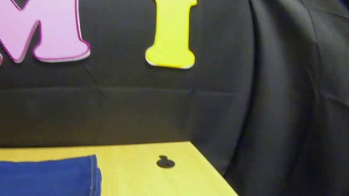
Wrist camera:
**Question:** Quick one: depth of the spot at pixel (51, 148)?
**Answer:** 53.7 cm

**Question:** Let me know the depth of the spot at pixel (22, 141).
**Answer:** 49.6 cm

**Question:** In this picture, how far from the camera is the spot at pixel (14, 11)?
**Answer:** 37.6 cm

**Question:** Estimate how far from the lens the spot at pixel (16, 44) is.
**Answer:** 40.7 cm

